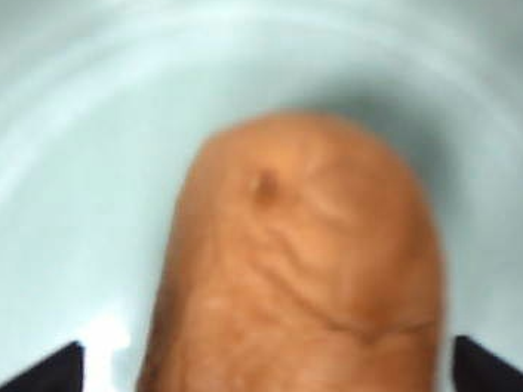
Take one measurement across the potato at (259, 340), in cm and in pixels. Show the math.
Physical size ≈ 4.6 cm
Edges: (152, 325), (434, 365)
Apparent size = sqrt((434 - 152)^2 + (365 - 325)^2) = 285 px
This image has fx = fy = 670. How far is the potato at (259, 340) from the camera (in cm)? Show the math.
Distance = focal length * physical size / apparent size = 670 * 4.6 / 285 = 10.8 cm
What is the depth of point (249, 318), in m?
0.102
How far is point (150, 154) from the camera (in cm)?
14.8
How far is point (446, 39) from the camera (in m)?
0.138
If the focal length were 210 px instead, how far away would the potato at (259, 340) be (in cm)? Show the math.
Distance = focal length * physical size / apparent size = 210 * 4.6 / 285 = 3.4 cm
